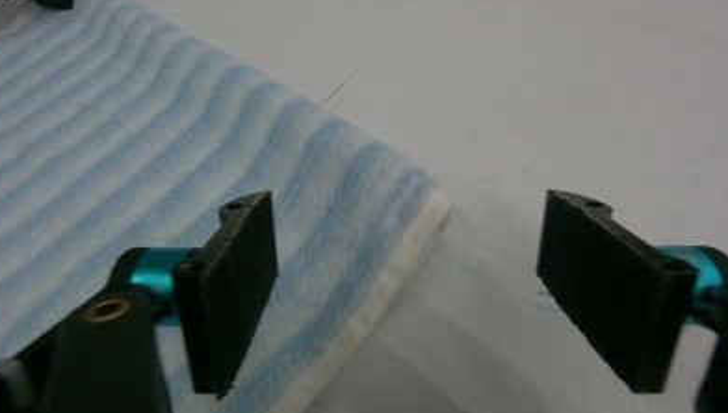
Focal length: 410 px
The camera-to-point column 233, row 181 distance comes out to 0.16 meters.
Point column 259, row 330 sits 0.13 meters from the camera.
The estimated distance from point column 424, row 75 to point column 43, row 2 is 0.23 meters.
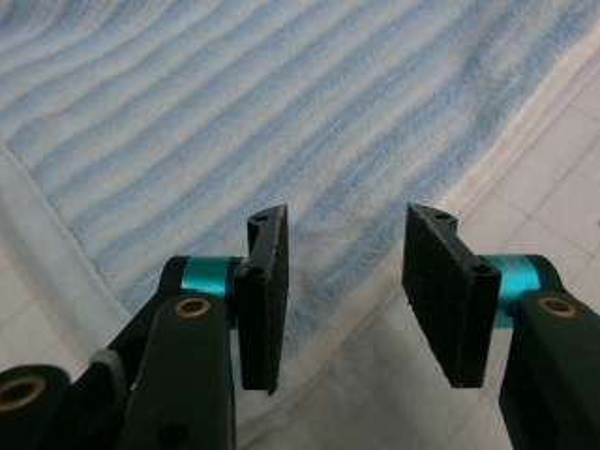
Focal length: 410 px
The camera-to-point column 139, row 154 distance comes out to 0.16 meters.
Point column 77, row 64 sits 0.20 meters from the camera.
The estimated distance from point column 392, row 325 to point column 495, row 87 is 0.10 meters.
